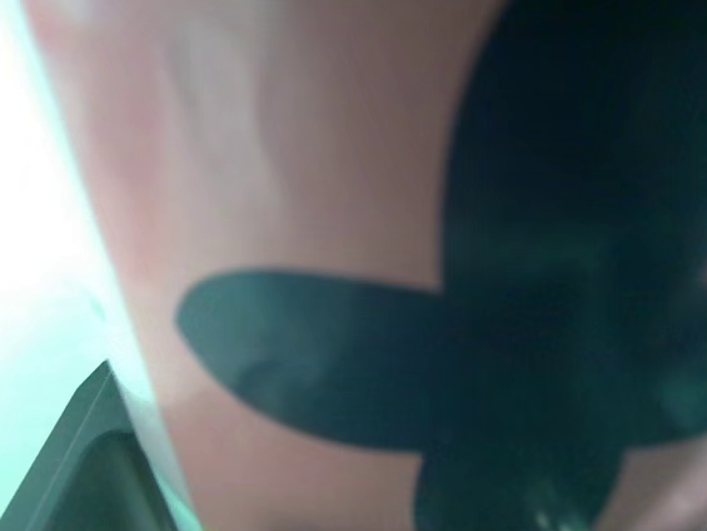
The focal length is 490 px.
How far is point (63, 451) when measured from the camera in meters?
0.061

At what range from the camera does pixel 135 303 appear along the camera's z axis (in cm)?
6.4

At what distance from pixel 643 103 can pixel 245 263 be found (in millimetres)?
47

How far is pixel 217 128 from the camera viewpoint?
5.4 cm

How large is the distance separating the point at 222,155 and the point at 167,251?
0.014 m

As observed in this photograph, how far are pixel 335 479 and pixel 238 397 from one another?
16 mm

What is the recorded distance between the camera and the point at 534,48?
0.161ft

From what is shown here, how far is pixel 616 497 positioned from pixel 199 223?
6.1 cm

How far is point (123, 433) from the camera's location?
0.067 metres

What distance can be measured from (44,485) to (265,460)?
0.087ft

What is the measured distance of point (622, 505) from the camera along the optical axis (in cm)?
6.2

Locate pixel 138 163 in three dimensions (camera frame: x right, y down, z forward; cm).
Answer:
(-2.7, -1.3, 6.0)

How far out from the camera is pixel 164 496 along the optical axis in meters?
0.070

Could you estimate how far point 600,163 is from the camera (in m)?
0.055

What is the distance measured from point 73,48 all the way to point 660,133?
0.072 meters

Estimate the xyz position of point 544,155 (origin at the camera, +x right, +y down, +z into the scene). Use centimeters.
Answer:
(2.1, -1.2, 5.4)

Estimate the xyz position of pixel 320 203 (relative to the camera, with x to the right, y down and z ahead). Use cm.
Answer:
(-0.4, -0.7, 5.4)

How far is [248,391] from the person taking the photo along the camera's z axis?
0.196 ft
